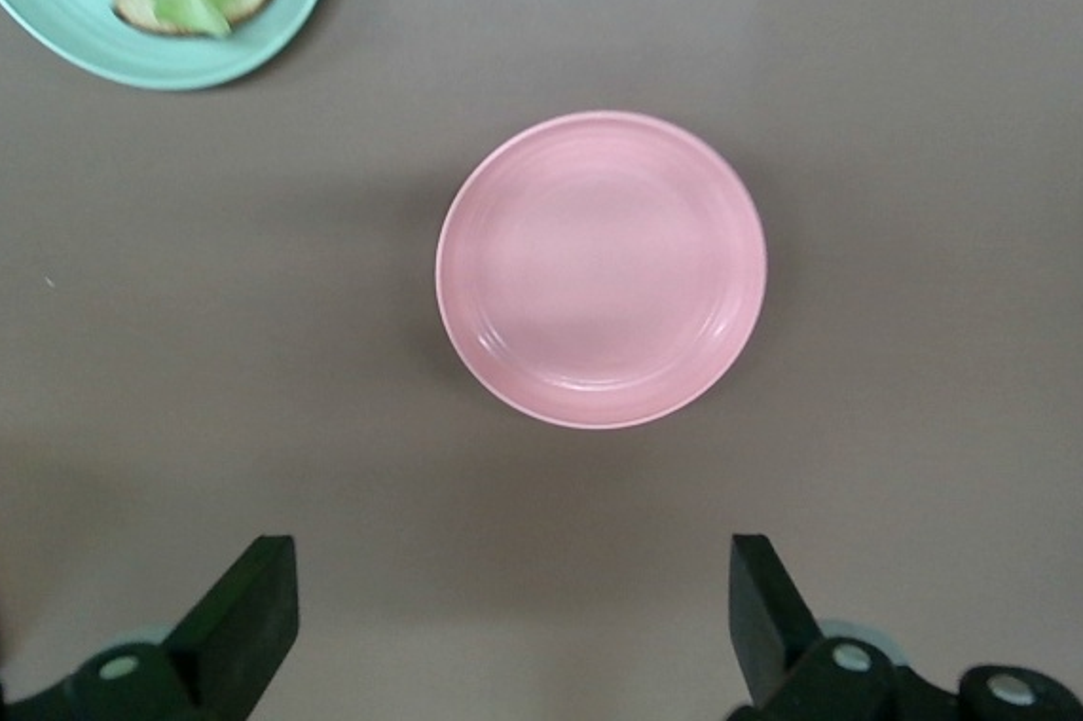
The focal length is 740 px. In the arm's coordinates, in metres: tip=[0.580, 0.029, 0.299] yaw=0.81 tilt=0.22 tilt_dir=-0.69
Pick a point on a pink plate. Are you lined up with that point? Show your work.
Pink plate: at (602, 268)
Going straight down, the gripper lands at: (535, 228)
Gap right in the picture ≈ 0.041 m
Gap up in the picture ≈ -0.027 m
Picture right, in the arm's axes = (cos(yaw), sin(yaw)) = (cos(0.81), sin(0.81)) = (0.689, 0.724)
Picture up, in the arm's axes = (-sin(yaw), cos(yaw)) = (-0.724, 0.689)
Move = gap right × picture right + gap up × picture up = 0.041 × (0.689, 0.724) + (-0.027) × (-0.724, 0.689) = (0.048, 0.011) m
Goal = tip + move = (0.580, 0.029) + (0.048, 0.011) = (0.628, 0.040) m
Distance to move = √(0.048² + 0.011²) = 0.049 m
Lined up (within 0.02 m)? 0.049 ≥ 0.02, so no
